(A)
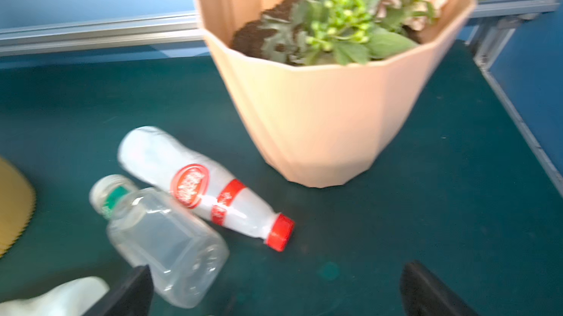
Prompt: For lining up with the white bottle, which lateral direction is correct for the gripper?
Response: left

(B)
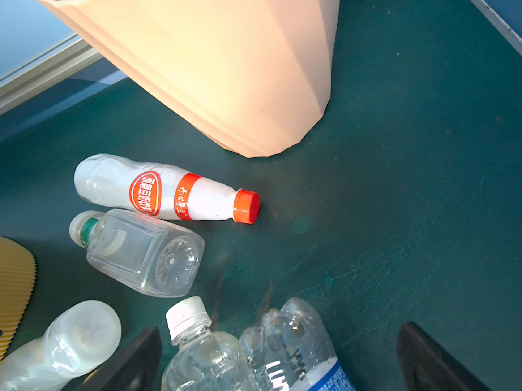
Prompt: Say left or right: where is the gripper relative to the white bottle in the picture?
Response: right

